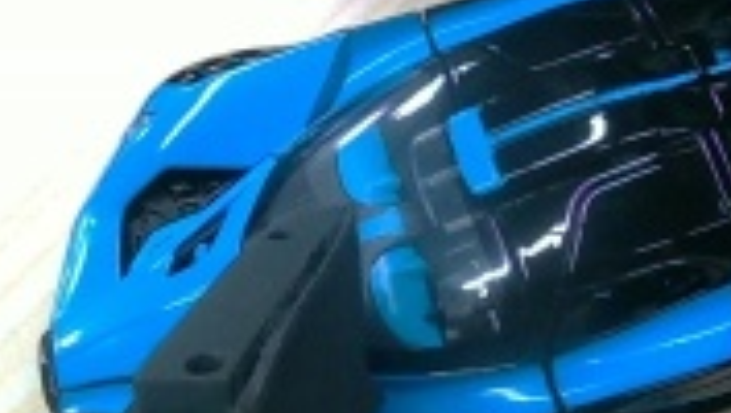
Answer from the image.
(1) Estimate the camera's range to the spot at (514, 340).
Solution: It's about 4 in away.
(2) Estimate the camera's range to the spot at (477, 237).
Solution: It's about 4 in away.
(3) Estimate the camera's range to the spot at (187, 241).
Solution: It's about 4 in away.
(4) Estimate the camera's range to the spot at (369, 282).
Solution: It's about 4 in away.
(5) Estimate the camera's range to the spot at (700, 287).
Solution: It's about 4 in away.
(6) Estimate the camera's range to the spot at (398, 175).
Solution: It's about 4 in away.
